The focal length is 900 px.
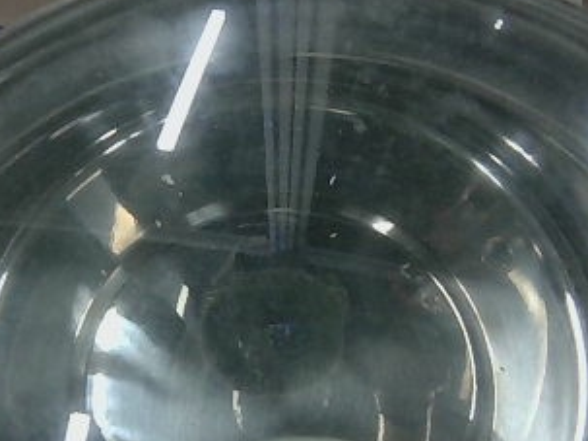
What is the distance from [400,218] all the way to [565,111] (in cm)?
4.6

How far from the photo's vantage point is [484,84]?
0.199 meters

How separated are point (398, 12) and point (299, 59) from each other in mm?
23

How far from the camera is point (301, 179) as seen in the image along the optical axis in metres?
0.214

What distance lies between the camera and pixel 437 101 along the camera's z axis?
204 mm

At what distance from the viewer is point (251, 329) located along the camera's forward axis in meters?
0.224

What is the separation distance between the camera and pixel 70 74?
186 mm

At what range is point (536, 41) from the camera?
0.189 m

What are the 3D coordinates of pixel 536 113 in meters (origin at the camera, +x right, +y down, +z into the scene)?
(0.053, -0.023, 0.201)

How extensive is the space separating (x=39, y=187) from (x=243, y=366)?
2.65 inches

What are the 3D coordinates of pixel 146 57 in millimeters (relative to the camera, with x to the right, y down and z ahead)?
(-31, -34, 189)

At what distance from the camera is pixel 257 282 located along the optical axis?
0.727ft

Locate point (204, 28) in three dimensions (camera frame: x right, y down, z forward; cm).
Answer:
(-1.9, -4.0, 18.8)

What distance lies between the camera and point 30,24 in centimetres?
17.6

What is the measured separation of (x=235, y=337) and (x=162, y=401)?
2.5 cm

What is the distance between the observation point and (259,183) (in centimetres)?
21.3
